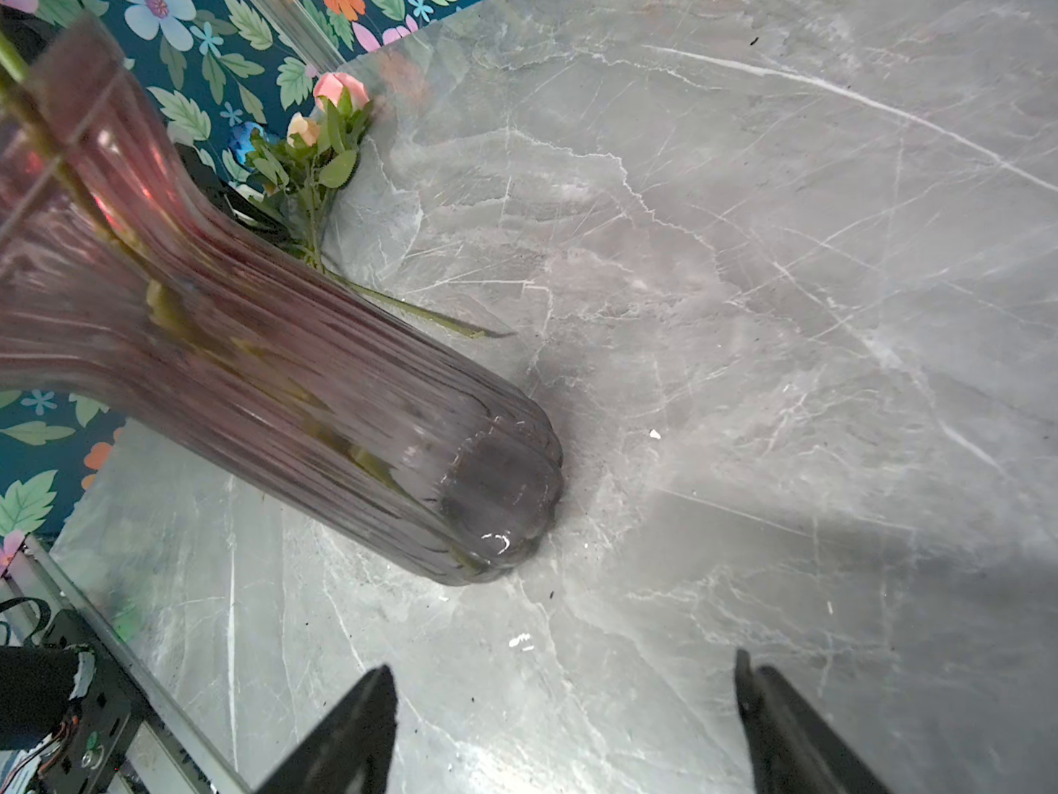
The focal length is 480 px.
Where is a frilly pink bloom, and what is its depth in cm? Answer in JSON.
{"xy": [329, 87], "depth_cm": 56.1}
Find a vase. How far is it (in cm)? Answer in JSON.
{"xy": [194, 327], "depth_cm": 12.6}
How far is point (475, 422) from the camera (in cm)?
19.8
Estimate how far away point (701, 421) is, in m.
0.23
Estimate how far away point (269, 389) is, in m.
0.14
